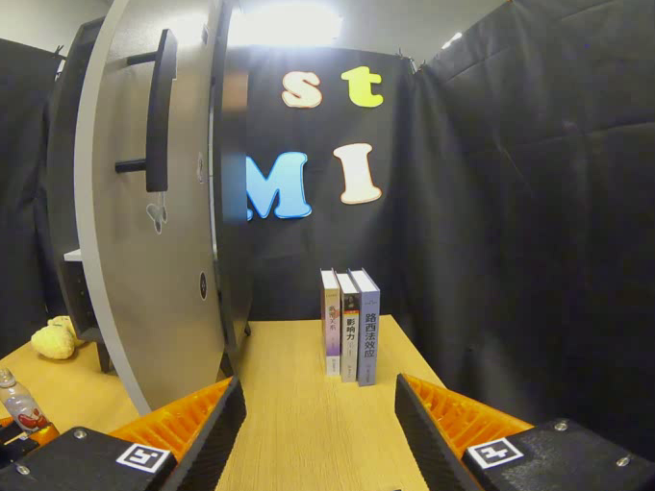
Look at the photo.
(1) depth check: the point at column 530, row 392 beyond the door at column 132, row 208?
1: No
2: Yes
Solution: 2
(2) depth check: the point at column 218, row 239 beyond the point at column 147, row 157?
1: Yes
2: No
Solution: 1
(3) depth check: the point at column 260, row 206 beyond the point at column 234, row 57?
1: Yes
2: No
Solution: 1
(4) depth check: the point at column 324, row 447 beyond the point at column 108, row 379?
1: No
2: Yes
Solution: 1
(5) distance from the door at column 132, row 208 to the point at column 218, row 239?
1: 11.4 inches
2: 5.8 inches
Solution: 1
